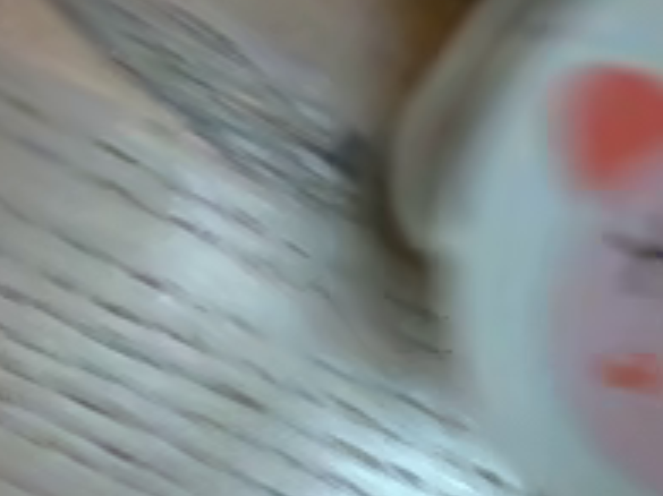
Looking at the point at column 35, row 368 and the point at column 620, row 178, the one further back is the point at column 35, row 368.
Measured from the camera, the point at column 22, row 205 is nine centimetres away.
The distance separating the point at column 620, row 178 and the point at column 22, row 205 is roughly five centimetres.
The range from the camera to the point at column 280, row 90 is eight centimetres.
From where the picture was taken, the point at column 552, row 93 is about seven centimetres away.
